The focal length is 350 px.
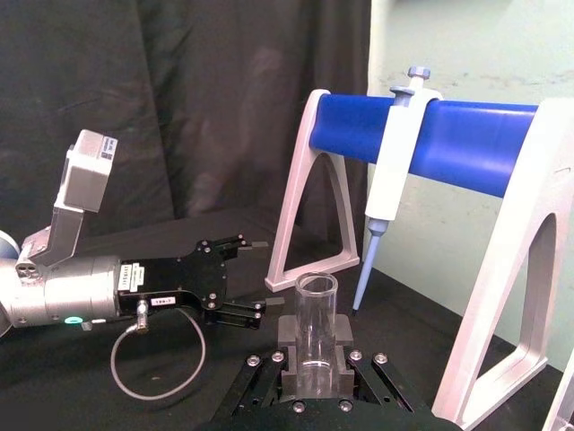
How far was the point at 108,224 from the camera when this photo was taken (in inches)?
27.39

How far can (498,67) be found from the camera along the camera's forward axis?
611 mm

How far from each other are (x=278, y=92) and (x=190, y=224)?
1.113 ft

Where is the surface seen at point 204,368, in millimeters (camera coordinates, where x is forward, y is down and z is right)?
(375, 163, -87)

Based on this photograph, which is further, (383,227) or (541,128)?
(383,227)

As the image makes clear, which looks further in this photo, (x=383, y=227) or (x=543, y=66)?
(x=543, y=66)

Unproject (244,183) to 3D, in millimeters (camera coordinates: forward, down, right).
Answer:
(802, -73, -95)

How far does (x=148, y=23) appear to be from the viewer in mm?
609

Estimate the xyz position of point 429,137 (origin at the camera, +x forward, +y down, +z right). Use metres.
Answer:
(0.315, -0.070, 0.128)

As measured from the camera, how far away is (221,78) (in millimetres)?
700

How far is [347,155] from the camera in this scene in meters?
0.409

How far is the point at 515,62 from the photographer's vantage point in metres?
0.588

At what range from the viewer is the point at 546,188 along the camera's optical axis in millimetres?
241

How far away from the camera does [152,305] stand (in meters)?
0.319

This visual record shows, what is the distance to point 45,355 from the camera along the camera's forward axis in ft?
1.277

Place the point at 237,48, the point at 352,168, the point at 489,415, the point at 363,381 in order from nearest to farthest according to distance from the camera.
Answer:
the point at 363,381 < the point at 489,415 < the point at 237,48 < the point at 352,168

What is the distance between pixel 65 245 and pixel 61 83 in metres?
0.445

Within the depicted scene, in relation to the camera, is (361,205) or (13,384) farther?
(361,205)

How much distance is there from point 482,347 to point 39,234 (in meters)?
0.358

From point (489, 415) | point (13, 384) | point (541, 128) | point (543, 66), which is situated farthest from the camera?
point (543, 66)

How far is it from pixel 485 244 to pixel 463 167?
50.2cm

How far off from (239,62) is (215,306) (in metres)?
0.552

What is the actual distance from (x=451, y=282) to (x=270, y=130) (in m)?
0.533
